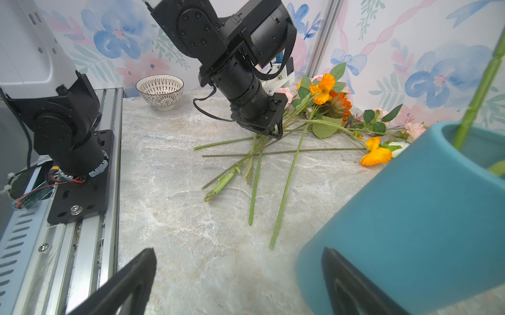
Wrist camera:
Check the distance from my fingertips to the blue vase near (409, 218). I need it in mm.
106 millimeters
